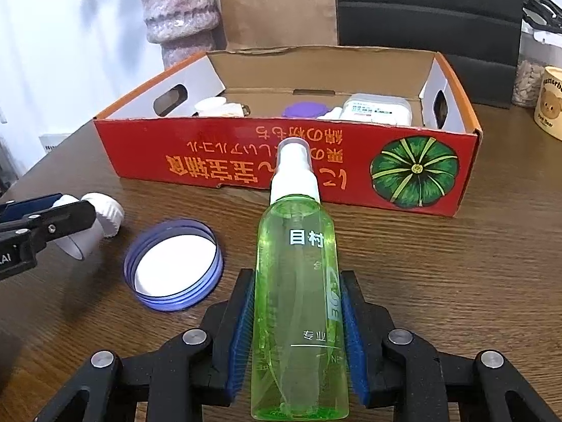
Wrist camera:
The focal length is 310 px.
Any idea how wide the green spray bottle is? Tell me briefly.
Somewhere near 29 millimeters.
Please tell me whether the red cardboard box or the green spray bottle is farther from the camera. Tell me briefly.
The red cardboard box lies farther out.
